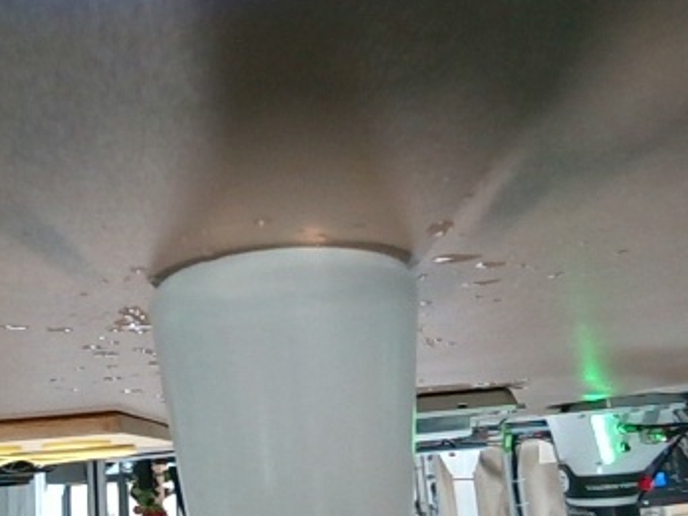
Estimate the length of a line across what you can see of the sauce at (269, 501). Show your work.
Physical size ≈ 5.5 cm
Edges: (188, 504), (412, 498)
Size in pixels = √((412 - 188)² + (504 - 498)²) = 224 px
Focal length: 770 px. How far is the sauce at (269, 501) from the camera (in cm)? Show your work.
Depth = focal length × physical size / size in pixels = 770 × 5.5 / 224 = 18.9 cm
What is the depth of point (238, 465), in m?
0.18
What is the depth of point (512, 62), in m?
0.10
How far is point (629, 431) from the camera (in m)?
1.22
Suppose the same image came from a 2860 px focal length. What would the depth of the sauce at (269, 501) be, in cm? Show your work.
Depth = focal length × physical size / size in pixels = 2860 × 5.5 / 224 = 70.2 cm
